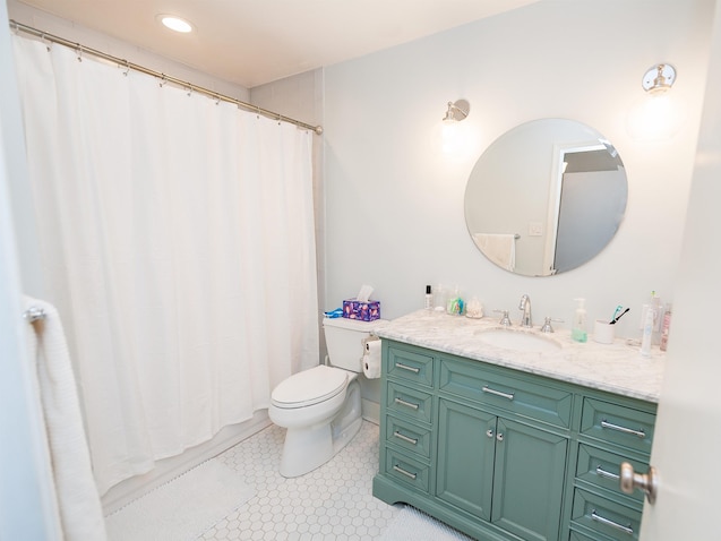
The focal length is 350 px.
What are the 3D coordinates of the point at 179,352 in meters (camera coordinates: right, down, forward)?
(-0.94, 0.43, 1.81)

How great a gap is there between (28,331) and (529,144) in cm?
198

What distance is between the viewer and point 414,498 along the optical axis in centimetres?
168

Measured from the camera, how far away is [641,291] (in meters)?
1.54

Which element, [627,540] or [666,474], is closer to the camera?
[666,474]

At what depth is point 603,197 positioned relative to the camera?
5.25 ft

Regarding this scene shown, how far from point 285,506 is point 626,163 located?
7.44 feet

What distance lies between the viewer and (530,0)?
1.64 m

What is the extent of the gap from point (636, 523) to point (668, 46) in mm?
1789

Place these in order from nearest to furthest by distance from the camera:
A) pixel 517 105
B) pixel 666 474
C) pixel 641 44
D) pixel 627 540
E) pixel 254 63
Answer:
1. pixel 666 474
2. pixel 627 540
3. pixel 641 44
4. pixel 517 105
5. pixel 254 63

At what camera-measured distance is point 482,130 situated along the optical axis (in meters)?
1.87

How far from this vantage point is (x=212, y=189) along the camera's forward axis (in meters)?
1.90

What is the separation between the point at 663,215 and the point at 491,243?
718 millimetres

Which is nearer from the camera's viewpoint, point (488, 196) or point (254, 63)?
point (488, 196)

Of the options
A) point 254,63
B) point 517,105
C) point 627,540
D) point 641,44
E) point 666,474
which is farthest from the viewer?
point 254,63

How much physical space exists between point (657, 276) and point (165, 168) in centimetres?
231

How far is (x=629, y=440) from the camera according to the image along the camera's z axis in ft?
3.73

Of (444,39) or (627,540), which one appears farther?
(444,39)

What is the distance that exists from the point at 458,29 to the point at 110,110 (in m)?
1.77

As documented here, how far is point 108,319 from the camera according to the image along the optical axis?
1.56 meters

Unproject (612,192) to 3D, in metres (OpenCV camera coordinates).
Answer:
(1.15, -0.35, 1.58)

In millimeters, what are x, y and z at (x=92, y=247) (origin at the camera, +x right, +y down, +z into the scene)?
(-1147, -99, 1489)

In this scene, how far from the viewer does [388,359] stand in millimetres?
1690
